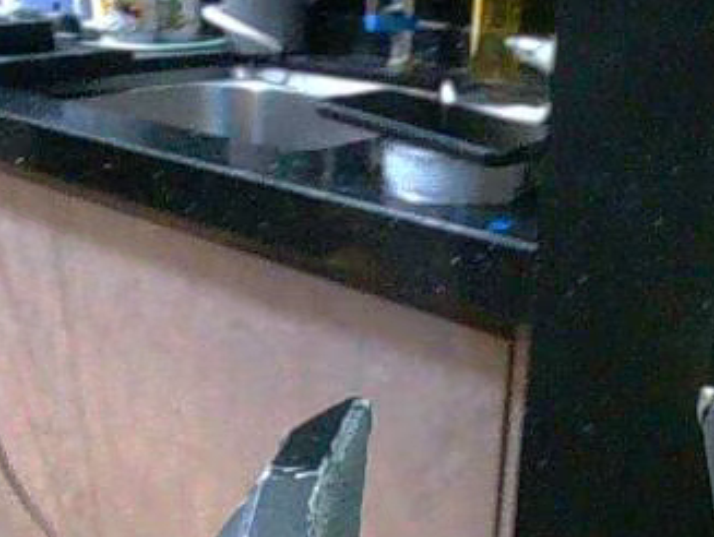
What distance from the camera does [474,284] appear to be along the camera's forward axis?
0.508 meters

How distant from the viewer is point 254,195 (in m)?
0.606

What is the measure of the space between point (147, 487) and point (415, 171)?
454 mm

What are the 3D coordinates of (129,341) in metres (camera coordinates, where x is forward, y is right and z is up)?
(0.793, -0.193, -0.064)

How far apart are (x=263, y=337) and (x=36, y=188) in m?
0.296

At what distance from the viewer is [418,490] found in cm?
59.8

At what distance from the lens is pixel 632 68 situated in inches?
14.13

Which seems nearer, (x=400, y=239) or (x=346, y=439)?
(x=346, y=439)

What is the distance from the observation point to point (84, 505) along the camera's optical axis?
92.5cm

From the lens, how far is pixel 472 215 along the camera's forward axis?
20.58 inches

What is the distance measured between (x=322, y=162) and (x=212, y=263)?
12.3 centimetres

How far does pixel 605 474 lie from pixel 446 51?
0.837 metres

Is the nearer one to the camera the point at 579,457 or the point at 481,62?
the point at 579,457

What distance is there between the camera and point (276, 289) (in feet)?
2.090

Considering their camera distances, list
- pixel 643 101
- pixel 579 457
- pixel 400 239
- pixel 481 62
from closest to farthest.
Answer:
pixel 643 101, pixel 579 457, pixel 400 239, pixel 481 62

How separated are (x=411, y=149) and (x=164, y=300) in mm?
283

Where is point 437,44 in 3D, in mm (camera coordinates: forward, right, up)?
(1173, 107, 287)

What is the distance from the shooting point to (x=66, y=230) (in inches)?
32.05

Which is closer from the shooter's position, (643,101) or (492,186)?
(643,101)

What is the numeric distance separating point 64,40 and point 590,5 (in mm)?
868

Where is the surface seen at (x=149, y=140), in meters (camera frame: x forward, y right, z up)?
(0.699, -0.154, 0.095)

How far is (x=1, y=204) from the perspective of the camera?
874 mm

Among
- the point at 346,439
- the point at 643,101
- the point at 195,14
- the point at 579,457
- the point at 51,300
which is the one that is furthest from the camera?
the point at 195,14
